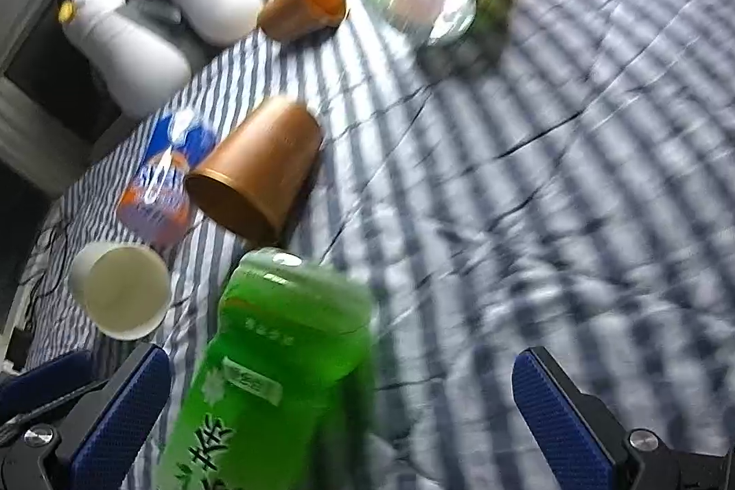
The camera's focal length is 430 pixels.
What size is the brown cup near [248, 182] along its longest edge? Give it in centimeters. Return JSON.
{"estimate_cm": 9.9}
